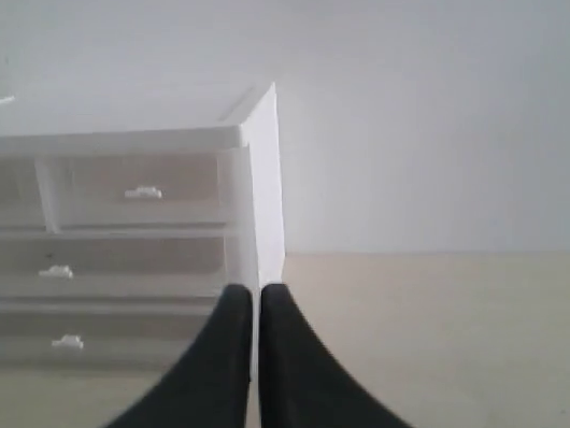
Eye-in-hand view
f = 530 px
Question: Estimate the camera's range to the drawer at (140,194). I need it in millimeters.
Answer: 433 mm.

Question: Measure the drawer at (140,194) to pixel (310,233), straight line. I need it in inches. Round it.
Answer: Best guess: 13 in.

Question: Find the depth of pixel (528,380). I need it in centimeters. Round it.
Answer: About 47 cm.

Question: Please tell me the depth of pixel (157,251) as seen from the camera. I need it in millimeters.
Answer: The depth is 466 mm.

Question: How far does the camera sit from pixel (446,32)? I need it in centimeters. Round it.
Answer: 60 cm.

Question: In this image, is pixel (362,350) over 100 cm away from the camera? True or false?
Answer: False

